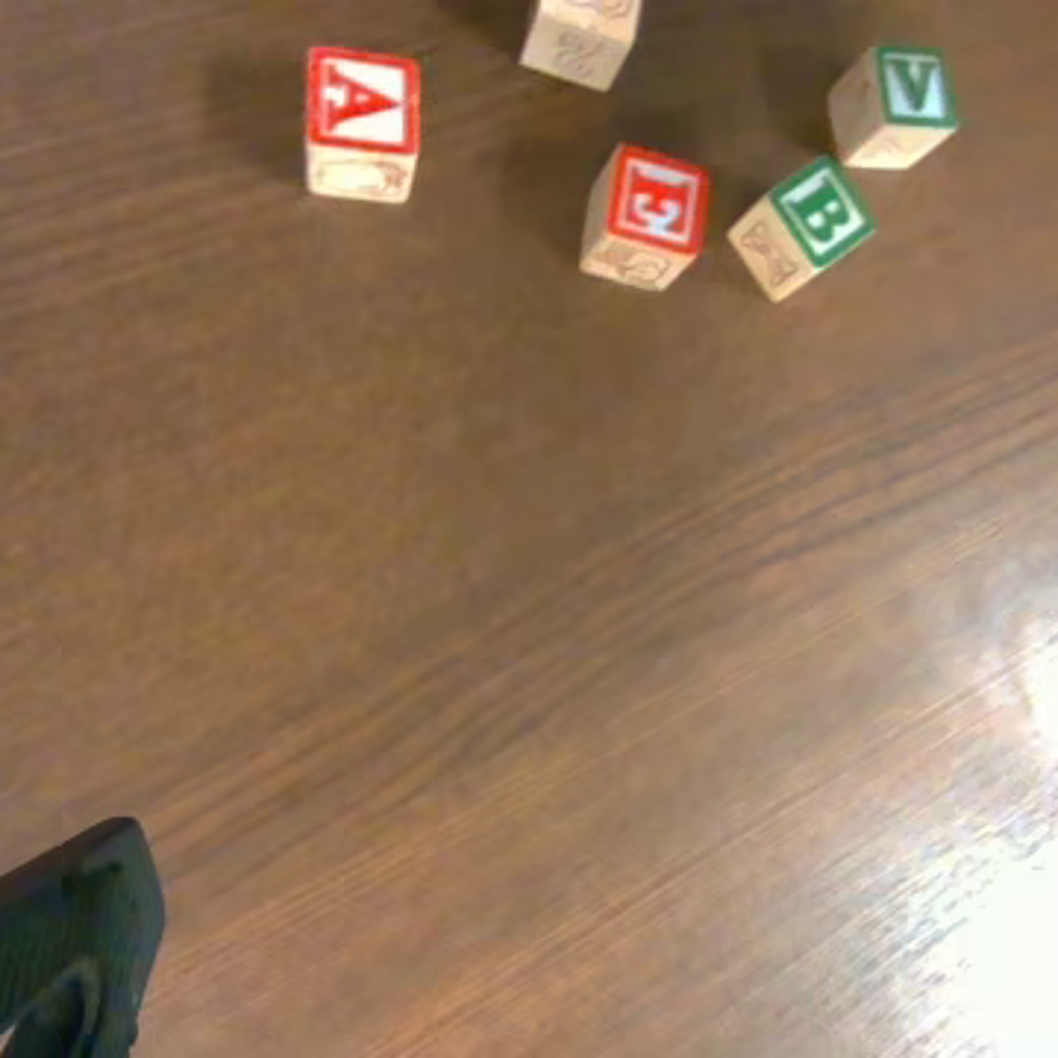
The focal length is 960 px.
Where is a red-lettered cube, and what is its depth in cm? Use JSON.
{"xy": [362, 86], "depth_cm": 26.5}
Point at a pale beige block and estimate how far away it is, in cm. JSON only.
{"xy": [765, 248], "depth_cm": 31.7}
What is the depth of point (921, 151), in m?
0.342
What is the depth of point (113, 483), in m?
0.263
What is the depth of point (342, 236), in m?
0.290
